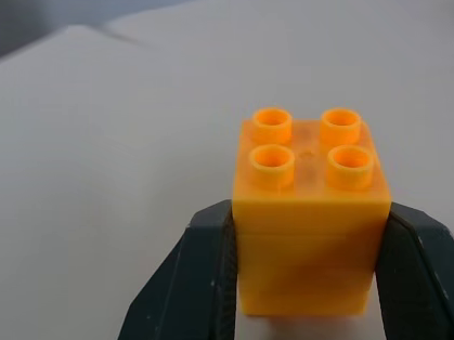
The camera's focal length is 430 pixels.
**What size is the orange cube along its longest edge?**
About 1.8 inches

**How wide is the orange cube, so I know how far to open the claw?**
About 1.2 inches

**How far away does the orange cube sit from the point where this was shot?**
About 3.4 inches

